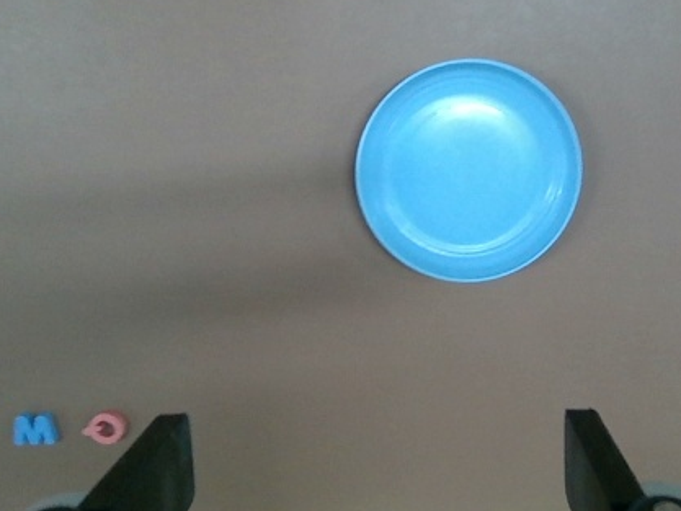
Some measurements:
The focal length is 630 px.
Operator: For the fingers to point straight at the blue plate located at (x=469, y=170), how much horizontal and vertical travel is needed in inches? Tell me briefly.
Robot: 2.3 in right and 1.2 in up.
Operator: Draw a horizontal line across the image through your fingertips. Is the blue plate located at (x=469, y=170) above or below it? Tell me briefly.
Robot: In the image, the blue plate located at (x=469, y=170) is above the fingertips.
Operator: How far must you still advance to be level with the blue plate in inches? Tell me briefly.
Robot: Approximately 16.4 in.
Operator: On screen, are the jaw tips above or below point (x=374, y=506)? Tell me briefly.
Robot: The jaw tips appear above point (x=374, y=506) in the picture.
